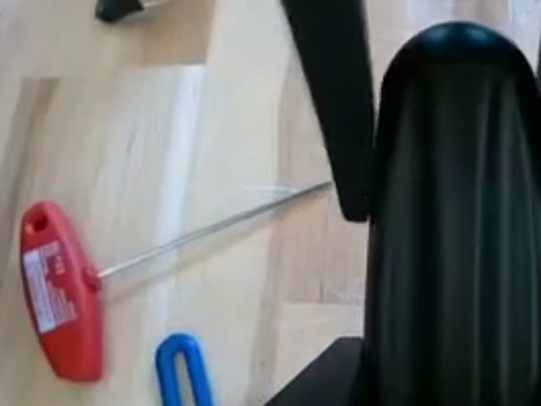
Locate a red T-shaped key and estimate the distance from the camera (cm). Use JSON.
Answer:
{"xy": [62, 286], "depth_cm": 26.3}

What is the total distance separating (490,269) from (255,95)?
216 mm

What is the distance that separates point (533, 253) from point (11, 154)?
0.883ft

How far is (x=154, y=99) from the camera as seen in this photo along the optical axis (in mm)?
306

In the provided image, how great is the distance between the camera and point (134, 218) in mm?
284

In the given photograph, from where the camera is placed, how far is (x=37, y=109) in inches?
12.58

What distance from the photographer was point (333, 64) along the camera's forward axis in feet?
0.318

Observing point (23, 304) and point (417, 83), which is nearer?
point (417, 83)

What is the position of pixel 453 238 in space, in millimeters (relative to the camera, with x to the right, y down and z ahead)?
(26, 5, 90)

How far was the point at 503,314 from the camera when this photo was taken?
85 millimetres

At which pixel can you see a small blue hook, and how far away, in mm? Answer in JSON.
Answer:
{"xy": [173, 400], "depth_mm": 245}

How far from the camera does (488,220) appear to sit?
9.0 cm

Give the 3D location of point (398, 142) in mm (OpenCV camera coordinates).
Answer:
(20, -9, 100)

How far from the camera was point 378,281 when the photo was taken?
0.095 metres

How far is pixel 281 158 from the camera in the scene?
0.278 metres

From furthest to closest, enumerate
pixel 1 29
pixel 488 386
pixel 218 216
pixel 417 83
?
pixel 1 29, pixel 218 216, pixel 417 83, pixel 488 386

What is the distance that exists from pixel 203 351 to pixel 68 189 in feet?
0.316

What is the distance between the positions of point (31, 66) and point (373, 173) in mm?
265

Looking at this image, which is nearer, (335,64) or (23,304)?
(335,64)
